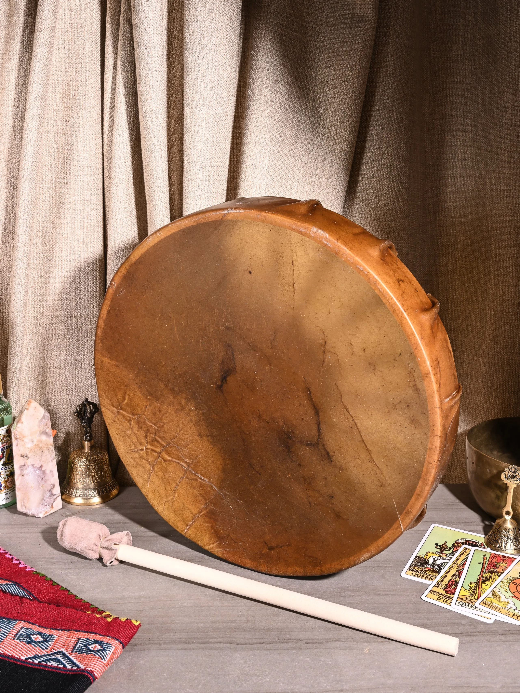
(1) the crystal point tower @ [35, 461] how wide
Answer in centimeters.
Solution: 5.0 cm, roughly.
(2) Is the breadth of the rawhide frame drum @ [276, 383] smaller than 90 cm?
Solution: Yes
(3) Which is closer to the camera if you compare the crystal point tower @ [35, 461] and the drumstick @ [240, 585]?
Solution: Closer: the drumstick
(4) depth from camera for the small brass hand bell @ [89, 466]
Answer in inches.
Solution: 45.5 in, roughly.
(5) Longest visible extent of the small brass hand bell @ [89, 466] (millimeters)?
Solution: 136 mm or so.
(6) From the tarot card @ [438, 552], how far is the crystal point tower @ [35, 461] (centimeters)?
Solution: Around 50.0 cm, point to point.
